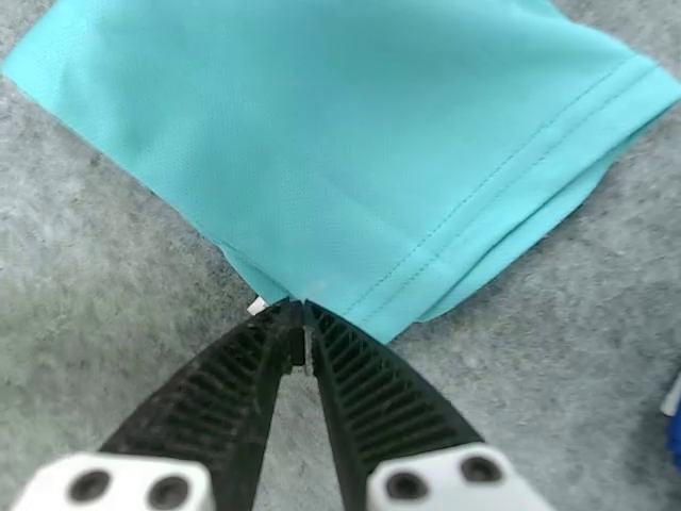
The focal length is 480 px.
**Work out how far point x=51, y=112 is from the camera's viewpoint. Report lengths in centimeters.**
18.8 cm

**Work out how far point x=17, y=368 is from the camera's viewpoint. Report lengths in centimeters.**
20.5 cm

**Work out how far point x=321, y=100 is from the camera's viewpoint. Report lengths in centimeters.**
18.4 cm

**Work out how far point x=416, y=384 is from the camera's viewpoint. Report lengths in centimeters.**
10.0 cm

